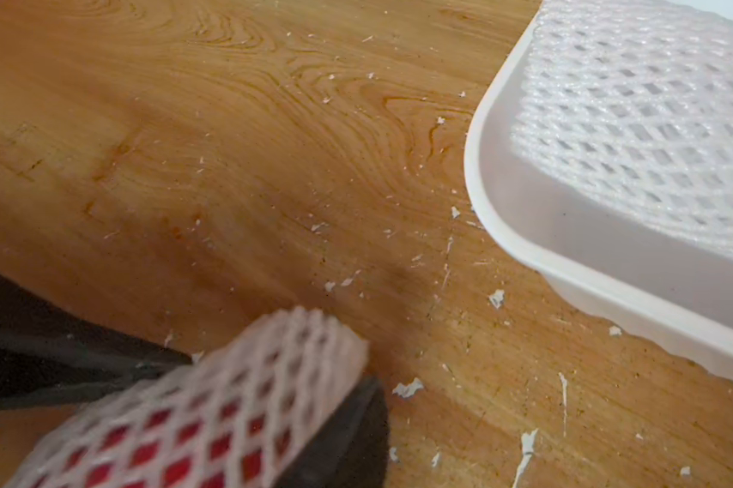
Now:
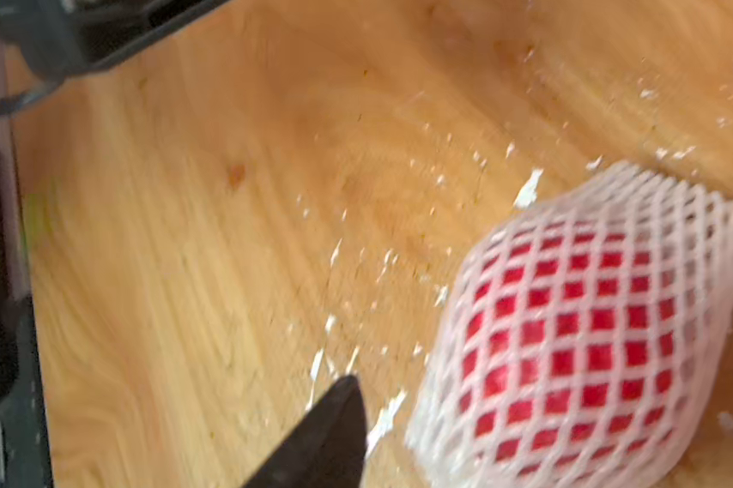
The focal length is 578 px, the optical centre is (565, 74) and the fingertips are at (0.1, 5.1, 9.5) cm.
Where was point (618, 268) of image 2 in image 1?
[193, 447]
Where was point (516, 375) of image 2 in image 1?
out of view
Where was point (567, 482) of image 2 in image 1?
out of view
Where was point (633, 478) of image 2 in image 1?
out of view
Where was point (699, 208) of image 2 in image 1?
[287, 346]
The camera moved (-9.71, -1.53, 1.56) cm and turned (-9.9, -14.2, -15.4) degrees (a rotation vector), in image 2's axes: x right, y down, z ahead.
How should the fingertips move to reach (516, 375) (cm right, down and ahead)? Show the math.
Same point in image 1: out of view, so can't triangulate
Estimated depth ~ 15.6 cm
Right of the camera ~ -1.3 cm
Down from the camera ~ 7.6 cm
From the fingertips = (right, down, depth) - fingertips = (-1.3, 7.6, 15.6) - (0.1, 5.1, 9.5) = (-1.4, 2.5, 6.1) cm
Between the fingers? no
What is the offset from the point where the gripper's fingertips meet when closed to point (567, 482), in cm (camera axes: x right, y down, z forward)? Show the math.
Same point in image 1: out of view, so can't triangulate
Estimated depth ~ 15.4 cm
Right of the camera ~ 0.1 cm
Down from the camera ~ 10.2 cm
From the fingertips = (right, down, depth) - fingertips = (0.1, 10.2, 15.4) - (0.1, 5.1, 9.5) = (0.0, 5.1, 5.9) cm
Between the fingers? no
